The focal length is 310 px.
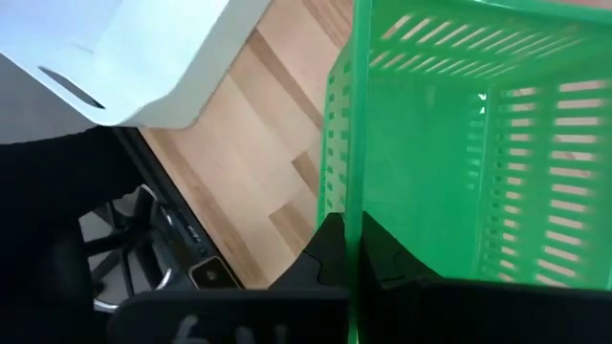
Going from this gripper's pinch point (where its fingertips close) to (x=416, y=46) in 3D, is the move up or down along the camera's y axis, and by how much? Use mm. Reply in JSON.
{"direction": "up", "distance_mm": 80}

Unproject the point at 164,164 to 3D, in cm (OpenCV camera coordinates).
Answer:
(-13.3, -0.7, 28.3)

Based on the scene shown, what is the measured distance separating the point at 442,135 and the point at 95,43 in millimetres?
326

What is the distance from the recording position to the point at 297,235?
26.3 cm

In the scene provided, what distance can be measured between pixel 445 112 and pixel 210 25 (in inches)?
6.71

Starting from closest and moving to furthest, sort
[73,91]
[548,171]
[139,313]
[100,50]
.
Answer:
1. [139,313]
2. [548,171]
3. [73,91]
4. [100,50]

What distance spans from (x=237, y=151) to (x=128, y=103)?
0.391 ft

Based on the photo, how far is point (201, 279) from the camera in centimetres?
23.2

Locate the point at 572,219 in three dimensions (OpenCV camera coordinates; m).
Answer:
(0.133, 0.023, 0.151)

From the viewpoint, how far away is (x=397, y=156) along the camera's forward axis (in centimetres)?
17.9

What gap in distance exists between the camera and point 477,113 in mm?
184

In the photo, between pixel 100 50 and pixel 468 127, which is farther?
pixel 100 50

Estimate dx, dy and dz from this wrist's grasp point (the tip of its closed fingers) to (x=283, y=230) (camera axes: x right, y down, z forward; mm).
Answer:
(-31, 32, 156)

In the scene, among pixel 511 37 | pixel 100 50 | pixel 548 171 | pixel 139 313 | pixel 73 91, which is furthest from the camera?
pixel 100 50

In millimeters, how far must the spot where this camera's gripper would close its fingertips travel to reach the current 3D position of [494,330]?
76

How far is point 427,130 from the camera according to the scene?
0.592 ft

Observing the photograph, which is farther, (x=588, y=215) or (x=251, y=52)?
(x=251, y=52)

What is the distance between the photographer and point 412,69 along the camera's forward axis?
0.170m

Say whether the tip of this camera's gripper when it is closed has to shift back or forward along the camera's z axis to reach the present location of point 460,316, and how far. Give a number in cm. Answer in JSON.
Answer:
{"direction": "back", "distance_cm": 7.2}

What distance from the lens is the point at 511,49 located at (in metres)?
0.138

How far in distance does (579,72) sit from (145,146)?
0.317 m

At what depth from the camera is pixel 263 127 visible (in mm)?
267

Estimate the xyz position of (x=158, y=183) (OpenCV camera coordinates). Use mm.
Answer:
(-139, 10, 283)

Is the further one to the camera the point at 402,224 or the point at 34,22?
the point at 34,22

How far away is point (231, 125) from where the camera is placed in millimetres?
272

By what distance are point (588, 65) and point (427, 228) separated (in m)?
0.112

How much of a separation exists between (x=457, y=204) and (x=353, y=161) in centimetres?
13.8
